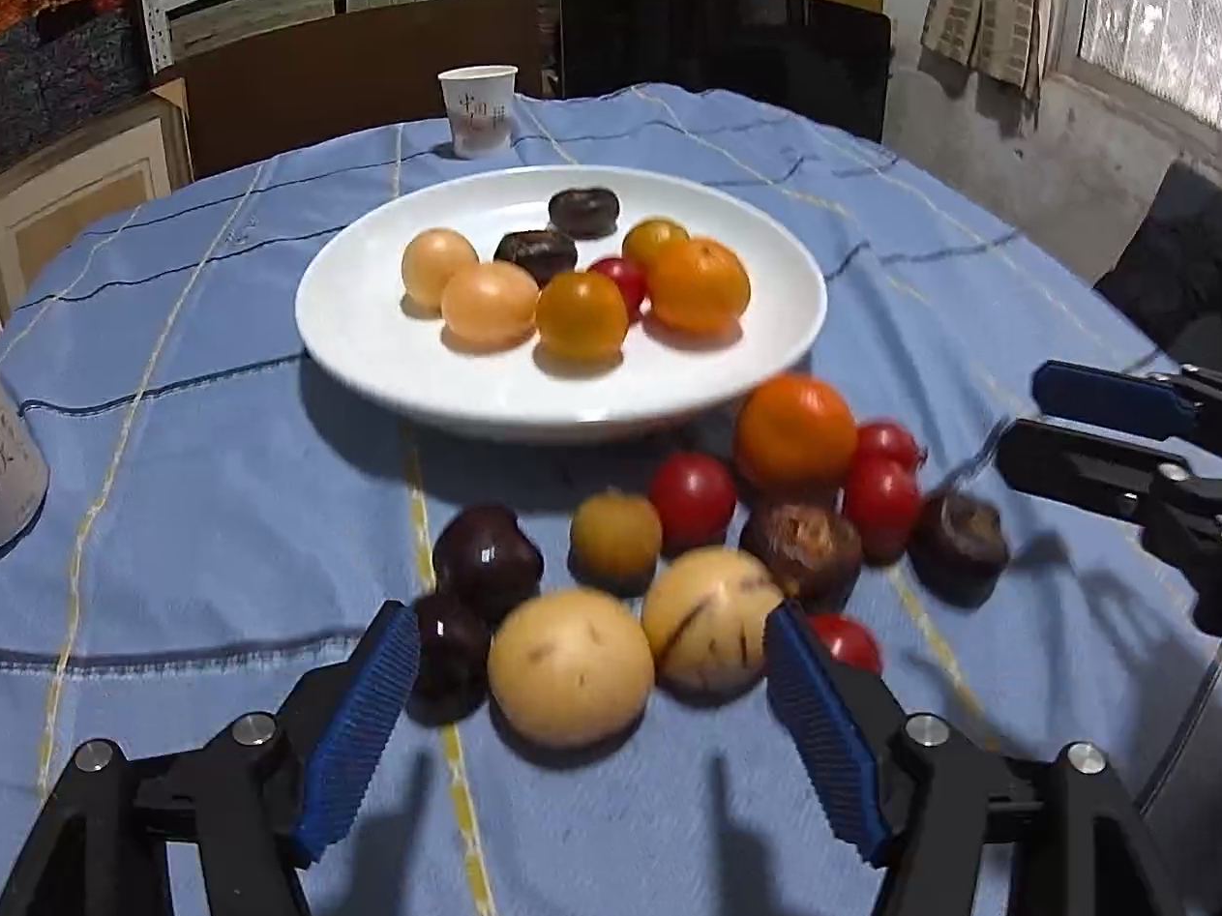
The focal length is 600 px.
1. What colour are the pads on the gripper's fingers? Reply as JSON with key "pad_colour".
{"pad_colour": "blue"}
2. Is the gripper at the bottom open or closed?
The gripper is open.
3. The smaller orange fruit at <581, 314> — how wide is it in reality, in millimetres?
about 39 mm
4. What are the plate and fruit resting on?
They are on a table covered with a blue cloth that has yellow and dark lines.
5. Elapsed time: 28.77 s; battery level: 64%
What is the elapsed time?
The elapsed time is 28.77 s.
